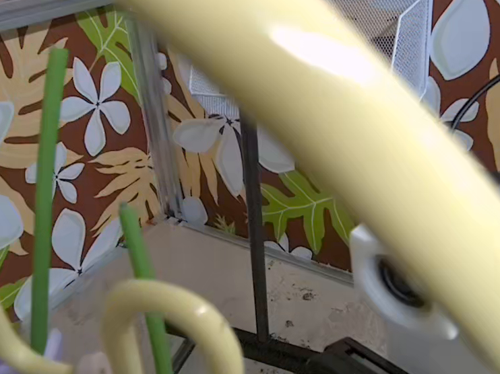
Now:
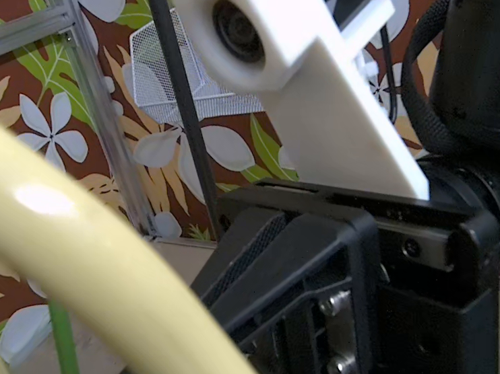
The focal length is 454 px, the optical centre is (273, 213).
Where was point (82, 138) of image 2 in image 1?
[126, 110]
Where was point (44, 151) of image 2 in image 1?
[88, 117]
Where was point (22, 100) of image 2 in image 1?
[76, 63]
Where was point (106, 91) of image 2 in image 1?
[157, 67]
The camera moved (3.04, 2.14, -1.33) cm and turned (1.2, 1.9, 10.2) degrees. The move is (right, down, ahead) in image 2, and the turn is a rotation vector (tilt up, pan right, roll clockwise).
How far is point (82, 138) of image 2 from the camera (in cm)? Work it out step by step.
Same point in image 1: (126, 110)
Lens distortion: small, but non-square pixels can throw off triangulation
Depth by eye ≈ 79.0 cm
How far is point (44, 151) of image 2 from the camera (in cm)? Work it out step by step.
Same point in image 1: (88, 117)
Lens distortion: small, but non-square pixels can throw off triangulation
Depth by eye ≈ 72.5 cm
